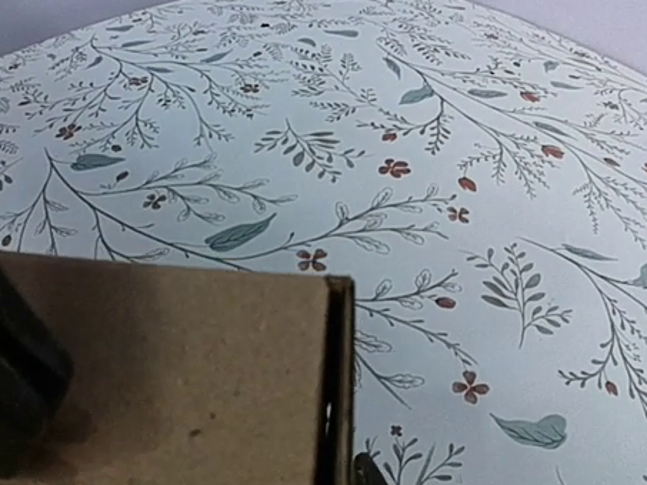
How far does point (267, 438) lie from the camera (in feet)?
0.152

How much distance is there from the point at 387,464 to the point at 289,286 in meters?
0.105

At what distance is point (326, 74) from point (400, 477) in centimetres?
28.0

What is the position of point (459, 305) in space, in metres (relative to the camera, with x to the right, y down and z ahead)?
(0.054, 0.025, 0.188)

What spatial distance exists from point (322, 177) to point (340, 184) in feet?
0.037

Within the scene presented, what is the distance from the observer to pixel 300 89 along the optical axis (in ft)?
1.050

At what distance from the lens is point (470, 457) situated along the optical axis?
14.3 centimetres

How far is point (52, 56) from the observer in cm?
38.7

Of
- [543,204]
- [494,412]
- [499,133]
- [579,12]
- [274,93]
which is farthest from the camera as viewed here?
[579,12]

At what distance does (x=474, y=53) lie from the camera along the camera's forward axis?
0.381 metres

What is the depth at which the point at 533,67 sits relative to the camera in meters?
0.369

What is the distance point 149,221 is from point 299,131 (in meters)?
0.105

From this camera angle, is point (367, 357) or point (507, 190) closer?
point (367, 357)

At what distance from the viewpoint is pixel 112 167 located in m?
0.252

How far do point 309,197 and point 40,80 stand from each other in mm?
279

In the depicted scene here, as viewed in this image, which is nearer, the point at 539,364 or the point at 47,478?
the point at 47,478

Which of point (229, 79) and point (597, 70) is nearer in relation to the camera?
point (229, 79)

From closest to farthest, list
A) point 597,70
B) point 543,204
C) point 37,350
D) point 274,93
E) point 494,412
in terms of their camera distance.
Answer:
point 37,350 → point 494,412 → point 543,204 → point 274,93 → point 597,70

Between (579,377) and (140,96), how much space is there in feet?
1.027

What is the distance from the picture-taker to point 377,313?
0.609 ft

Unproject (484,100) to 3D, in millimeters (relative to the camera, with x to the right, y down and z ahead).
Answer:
(113, -98, 318)

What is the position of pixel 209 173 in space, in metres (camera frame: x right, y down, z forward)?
(-0.060, -0.036, 0.248)

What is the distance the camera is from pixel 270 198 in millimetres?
234
